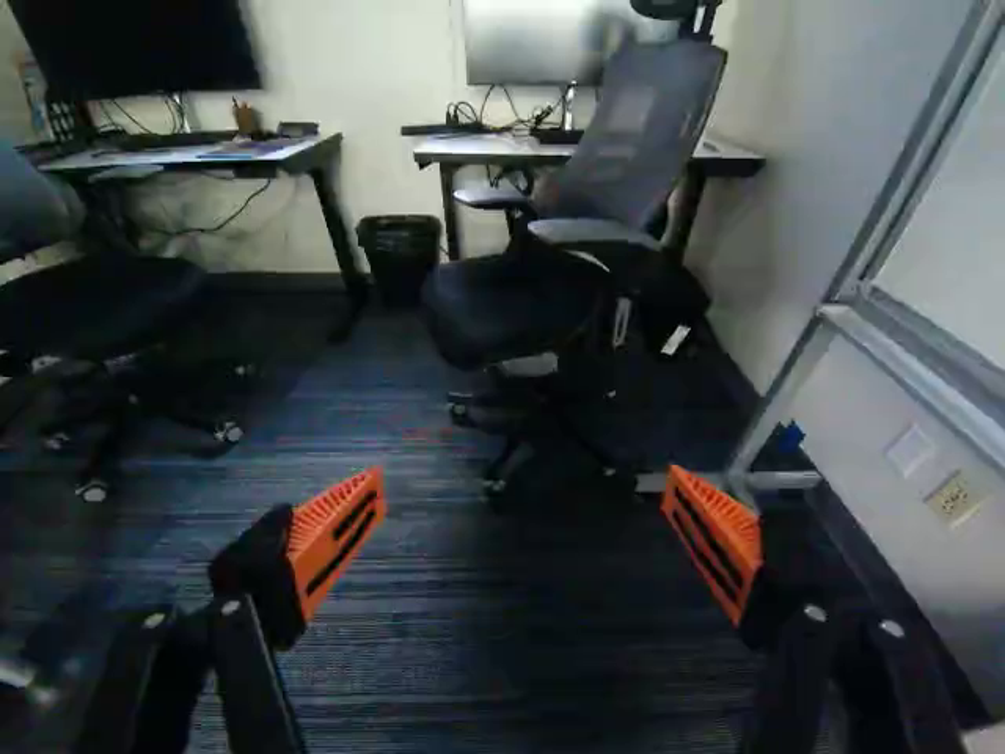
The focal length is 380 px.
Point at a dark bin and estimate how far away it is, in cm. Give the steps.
Pixel: (399, 244)
Opposite edges: (398, 215), (398, 307)
Size in pixels = 307 - 215 = 92 px
True size ≈ 43.5 cm
Distance = focal length × true size / size in pixels = 380 × 43.5 / 92 = 179.7 cm
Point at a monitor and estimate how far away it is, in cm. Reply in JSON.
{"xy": [204, 35], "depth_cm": 128.0}
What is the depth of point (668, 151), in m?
0.757
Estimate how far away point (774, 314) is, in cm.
129.3
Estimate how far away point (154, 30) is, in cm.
125.2
